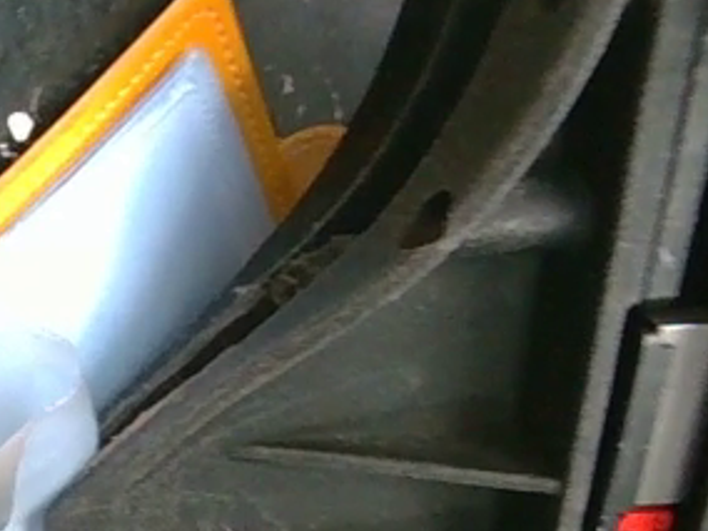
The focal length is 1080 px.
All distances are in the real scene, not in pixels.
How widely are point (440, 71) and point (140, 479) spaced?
0.077 metres

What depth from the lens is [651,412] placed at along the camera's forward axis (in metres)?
0.161

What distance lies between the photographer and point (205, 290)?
200 millimetres

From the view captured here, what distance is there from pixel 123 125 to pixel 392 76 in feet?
0.144

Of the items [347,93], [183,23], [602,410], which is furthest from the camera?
[347,93]

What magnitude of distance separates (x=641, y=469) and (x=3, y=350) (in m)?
0.094

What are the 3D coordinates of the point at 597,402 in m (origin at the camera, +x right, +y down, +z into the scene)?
(0.033, 0.020, 0.163)

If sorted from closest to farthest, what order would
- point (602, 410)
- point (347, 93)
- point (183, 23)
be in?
point (602, 410)
point (183, 23)
point (347, 93)

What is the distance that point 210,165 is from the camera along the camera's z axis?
0.196 metres

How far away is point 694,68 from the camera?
5.86 inches

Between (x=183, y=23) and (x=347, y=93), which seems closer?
(x=183, y=23)

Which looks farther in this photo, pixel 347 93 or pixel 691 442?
pixel 347 93

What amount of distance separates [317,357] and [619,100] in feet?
0.170

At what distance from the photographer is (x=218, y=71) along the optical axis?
0.195 m

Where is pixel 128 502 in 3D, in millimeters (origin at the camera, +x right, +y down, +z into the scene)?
(-35, 37, 165)

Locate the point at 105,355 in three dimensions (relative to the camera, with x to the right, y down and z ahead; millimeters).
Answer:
(-43, 15, 183)

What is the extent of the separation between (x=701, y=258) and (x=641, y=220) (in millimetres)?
13

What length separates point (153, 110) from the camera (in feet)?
0.602

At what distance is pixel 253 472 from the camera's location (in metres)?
0.169

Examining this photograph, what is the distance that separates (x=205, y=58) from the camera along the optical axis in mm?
191

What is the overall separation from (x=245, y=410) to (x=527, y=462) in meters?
0.042

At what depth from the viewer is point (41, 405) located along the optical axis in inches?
6.35
